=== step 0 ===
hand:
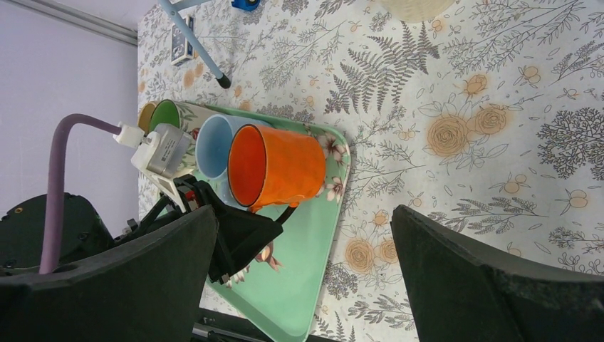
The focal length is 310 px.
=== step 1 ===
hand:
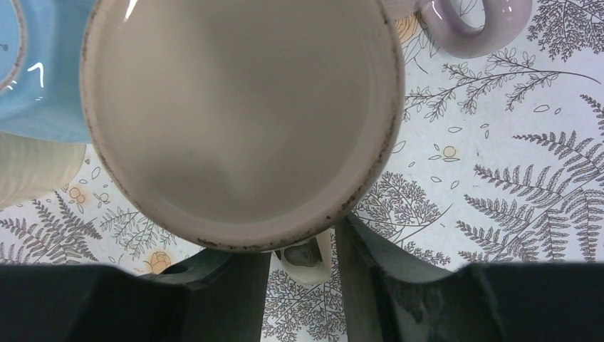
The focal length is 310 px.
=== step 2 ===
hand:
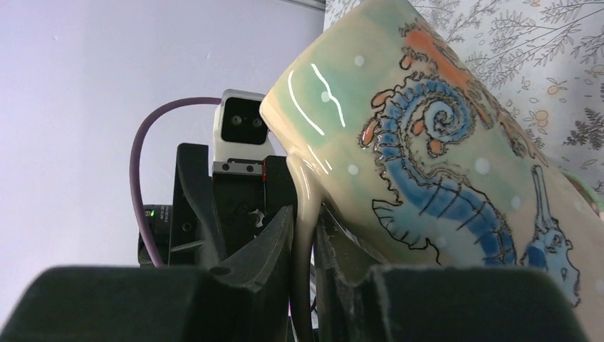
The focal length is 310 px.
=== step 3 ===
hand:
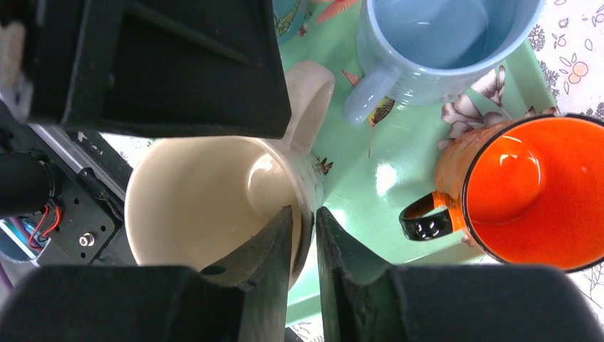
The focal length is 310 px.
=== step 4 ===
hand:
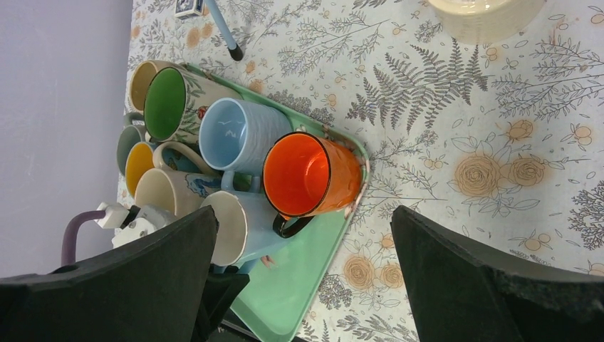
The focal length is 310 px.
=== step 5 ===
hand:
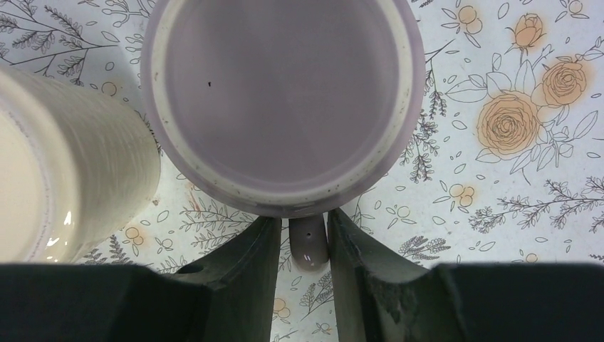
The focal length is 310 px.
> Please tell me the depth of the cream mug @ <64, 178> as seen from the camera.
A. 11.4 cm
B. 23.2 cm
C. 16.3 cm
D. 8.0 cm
A
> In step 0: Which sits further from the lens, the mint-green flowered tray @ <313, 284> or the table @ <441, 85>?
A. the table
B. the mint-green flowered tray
B
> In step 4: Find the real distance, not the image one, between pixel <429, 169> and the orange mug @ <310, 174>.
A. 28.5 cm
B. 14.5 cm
B
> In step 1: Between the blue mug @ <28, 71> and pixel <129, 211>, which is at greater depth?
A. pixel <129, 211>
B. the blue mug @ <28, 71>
A
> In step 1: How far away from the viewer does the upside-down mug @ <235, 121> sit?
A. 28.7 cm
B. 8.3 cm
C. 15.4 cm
B
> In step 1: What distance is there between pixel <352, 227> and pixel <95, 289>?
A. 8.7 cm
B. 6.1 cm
A
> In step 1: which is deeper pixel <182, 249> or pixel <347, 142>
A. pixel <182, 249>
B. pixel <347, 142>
A
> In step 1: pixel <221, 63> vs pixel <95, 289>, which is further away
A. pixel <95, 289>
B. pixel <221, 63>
B
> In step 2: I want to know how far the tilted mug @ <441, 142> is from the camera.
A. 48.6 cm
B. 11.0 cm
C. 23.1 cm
B
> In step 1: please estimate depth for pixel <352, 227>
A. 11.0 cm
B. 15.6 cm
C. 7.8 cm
A
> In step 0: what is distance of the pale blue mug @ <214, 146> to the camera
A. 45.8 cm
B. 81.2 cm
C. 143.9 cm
A
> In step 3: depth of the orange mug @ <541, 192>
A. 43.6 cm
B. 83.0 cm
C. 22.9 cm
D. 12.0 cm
C
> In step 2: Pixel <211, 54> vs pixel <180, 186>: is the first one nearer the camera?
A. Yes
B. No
B
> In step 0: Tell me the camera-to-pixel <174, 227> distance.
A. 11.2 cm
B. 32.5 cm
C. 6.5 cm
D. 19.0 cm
A
